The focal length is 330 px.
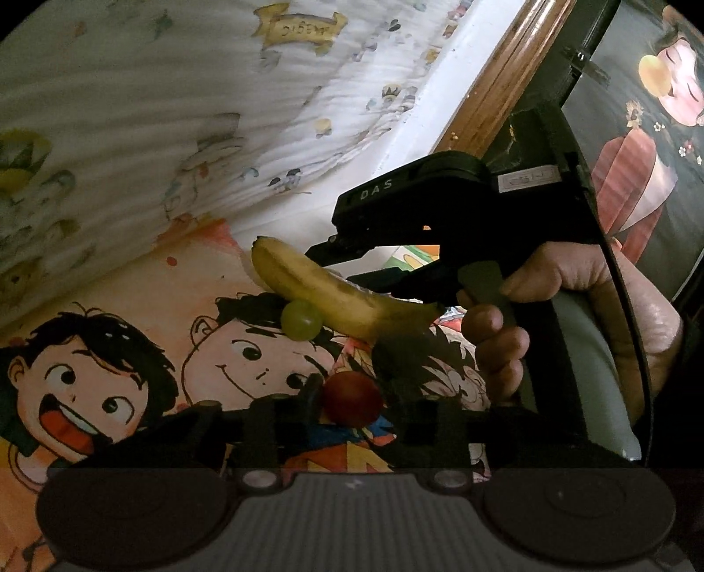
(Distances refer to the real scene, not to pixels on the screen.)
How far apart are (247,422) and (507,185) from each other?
142mm

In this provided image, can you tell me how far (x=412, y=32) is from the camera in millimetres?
224

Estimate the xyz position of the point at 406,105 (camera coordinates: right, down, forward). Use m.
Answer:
(0.062, -0.241, 0.339)

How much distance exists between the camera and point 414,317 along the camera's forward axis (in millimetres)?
216

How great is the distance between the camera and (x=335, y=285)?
8.20 inches

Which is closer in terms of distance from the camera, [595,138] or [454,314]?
[454,314]

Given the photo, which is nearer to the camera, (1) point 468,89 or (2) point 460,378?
(2) point 460,378

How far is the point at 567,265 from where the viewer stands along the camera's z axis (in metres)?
0.129

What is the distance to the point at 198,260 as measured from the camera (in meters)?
0.189

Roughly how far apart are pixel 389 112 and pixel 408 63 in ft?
0.247

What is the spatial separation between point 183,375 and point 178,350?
0.015m

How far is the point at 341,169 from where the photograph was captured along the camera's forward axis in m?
0.391

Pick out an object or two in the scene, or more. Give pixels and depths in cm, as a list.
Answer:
- cartoon-printed sheet (132,352): 12.5 cm
- yellow banana (326,291): 20.5 cm
- dark red round fruit (352,398): 15.0 cm
- green grape (302,319): 19.1 cm

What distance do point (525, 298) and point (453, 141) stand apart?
0.444m

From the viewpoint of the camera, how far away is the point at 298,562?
0.038m

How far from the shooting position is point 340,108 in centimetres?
23.0

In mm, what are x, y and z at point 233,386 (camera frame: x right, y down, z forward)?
(-58, 40, 147)

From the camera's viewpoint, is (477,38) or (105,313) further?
(477,38)
